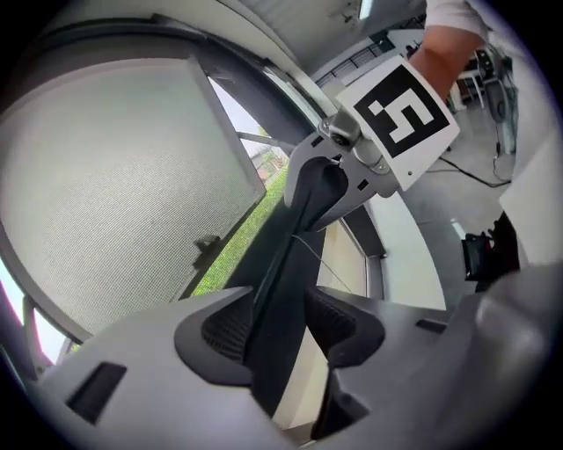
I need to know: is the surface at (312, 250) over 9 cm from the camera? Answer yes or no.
Yes
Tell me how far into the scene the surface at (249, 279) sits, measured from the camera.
About 10.7 cm
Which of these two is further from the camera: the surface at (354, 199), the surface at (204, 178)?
The surface at (204, 178)
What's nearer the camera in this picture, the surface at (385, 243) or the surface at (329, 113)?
The surface at (385, 243)
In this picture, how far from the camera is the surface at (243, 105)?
About 42.1 cm
